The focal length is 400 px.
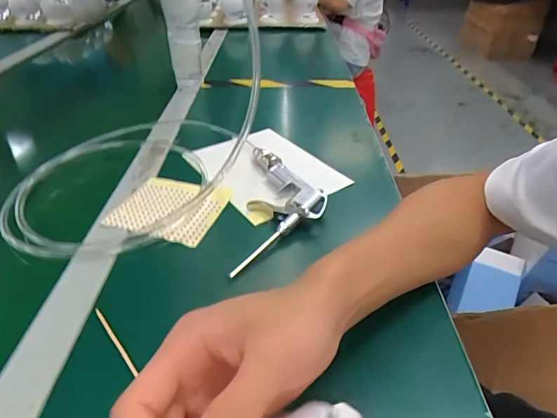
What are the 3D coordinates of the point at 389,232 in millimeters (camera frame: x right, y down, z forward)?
(88, 19, 317)

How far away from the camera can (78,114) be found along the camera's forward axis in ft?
5.000

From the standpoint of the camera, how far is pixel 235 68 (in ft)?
3.804

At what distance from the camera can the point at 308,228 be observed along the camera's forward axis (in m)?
0.430

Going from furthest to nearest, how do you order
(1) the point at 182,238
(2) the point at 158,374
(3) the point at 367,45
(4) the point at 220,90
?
(3) the point at 367,45, (4) the point at 220,90, (1) the point at 182,238, (2) the point at 158,374

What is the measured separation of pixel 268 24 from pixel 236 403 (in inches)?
48.46

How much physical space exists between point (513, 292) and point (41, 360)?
932 millimetres

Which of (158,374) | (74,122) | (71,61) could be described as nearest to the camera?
(158,374)

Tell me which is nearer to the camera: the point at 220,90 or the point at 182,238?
the point at 182,238

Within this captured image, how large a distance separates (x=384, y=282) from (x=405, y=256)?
3.7 cm

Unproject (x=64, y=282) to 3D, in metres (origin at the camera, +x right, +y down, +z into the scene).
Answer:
(-0.190, 0.066, 0.356)

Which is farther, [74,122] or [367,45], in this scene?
[367,45]

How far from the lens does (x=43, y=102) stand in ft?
4.445

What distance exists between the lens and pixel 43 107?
1.376 meters

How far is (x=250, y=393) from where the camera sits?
0.170 meters

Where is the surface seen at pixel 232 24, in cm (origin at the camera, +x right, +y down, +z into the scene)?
(-14.1, -56.9, 123.5)

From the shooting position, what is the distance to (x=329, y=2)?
5.043 ft

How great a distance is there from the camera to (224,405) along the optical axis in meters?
0.165

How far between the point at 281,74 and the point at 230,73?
23.2cm

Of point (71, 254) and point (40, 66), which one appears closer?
point (71, 254)

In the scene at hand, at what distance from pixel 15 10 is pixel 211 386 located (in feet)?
5.307

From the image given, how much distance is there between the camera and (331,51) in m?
1.386

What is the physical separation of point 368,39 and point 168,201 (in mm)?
1610
